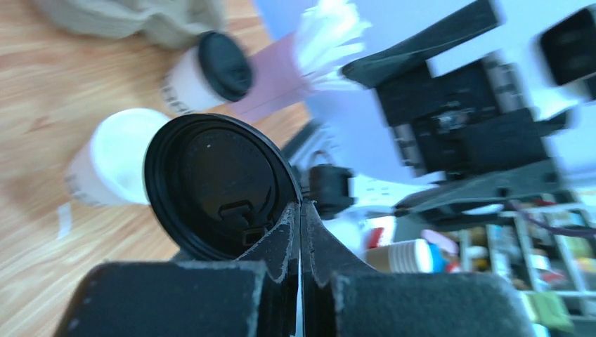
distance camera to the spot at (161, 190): 16 centimetres
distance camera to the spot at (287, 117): 68 centimetres
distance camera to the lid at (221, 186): 16 centimetres
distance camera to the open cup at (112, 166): 25 centimetres
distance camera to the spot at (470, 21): 21 centimetres
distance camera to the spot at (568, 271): 359 centimetres
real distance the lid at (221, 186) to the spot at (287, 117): 54 centimetres
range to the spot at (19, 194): 28 centimetres
